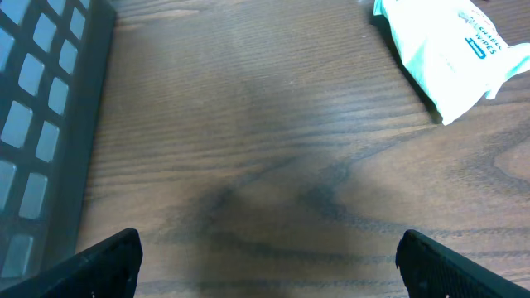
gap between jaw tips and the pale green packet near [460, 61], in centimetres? 18.7
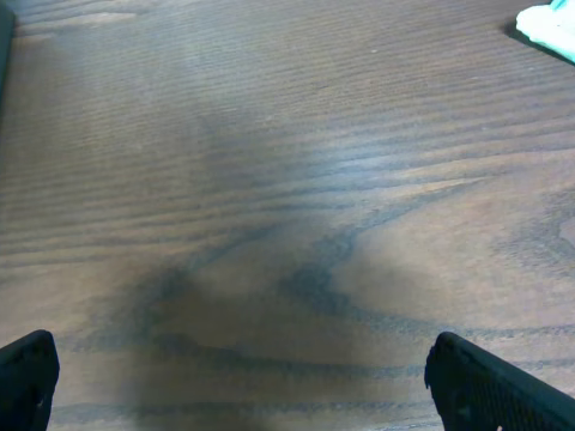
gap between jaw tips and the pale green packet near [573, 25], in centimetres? 27.1
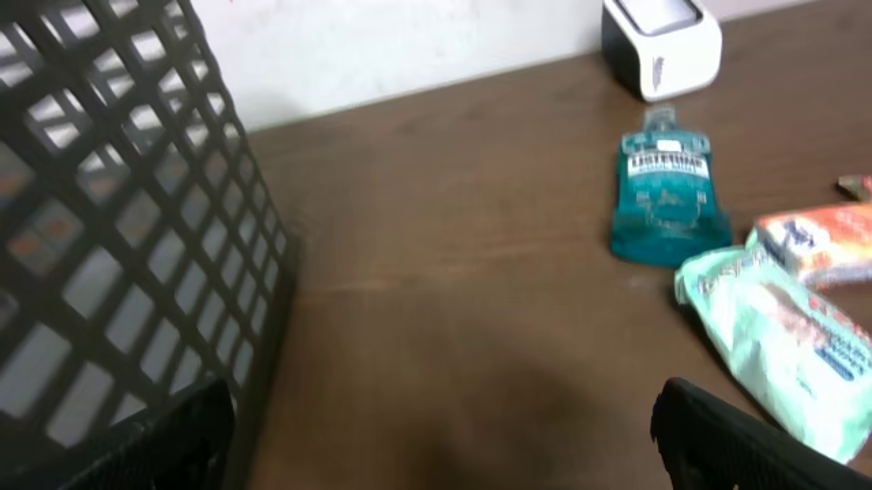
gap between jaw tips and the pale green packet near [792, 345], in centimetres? 22.1
